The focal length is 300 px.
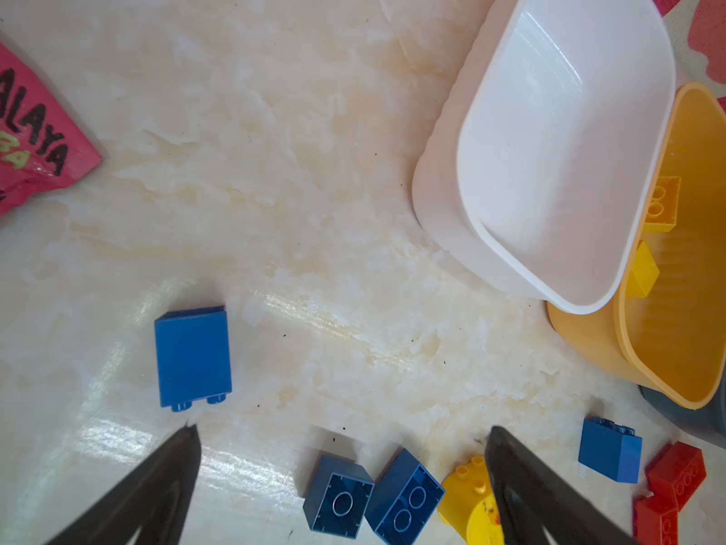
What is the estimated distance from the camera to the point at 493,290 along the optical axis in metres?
0.268

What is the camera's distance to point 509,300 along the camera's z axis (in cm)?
27.5

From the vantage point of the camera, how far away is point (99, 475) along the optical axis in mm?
150

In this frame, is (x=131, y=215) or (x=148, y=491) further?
(x=131, y=215)

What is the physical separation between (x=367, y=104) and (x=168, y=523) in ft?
0.752

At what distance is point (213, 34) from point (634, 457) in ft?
1.497

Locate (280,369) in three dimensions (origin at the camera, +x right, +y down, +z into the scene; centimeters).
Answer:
(-5.3, 5.7, 19.1)

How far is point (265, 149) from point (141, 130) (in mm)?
67

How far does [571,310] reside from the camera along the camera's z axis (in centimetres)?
20.5

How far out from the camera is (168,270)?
0.538 ft

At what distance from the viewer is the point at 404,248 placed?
0.230 m

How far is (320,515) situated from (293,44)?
27.3 centimetres

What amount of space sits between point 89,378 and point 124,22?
0.179 m

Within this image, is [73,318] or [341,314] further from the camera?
[341,314]

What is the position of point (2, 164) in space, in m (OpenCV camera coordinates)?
(-0.162, -0.045, 0.125)

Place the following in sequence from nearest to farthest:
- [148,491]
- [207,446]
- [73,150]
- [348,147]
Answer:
[148,491] < [73,150] < [207,446] < [348,147]

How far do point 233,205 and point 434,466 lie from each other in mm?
230

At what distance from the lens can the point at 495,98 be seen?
0.869 ft

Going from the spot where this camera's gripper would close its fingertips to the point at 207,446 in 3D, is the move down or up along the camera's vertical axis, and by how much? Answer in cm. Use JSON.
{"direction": "down", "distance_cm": 4.5}

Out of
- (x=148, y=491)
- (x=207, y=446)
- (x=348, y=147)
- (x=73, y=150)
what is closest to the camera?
(x=148, y=491)

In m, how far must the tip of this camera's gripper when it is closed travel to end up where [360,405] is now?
0.126

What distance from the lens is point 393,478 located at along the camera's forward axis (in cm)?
21.3

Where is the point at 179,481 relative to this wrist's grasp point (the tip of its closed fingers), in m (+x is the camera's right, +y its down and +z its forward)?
(-0.043, 0.004, -0.014)

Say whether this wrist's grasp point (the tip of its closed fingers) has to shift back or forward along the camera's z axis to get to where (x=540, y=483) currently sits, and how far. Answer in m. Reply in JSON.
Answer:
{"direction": "back", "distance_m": 0.021}

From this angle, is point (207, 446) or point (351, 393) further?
point (351, 393)

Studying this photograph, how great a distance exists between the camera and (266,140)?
0.187 metres

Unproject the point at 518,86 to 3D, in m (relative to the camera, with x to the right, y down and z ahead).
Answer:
(0.136, -0.153, 0.276)
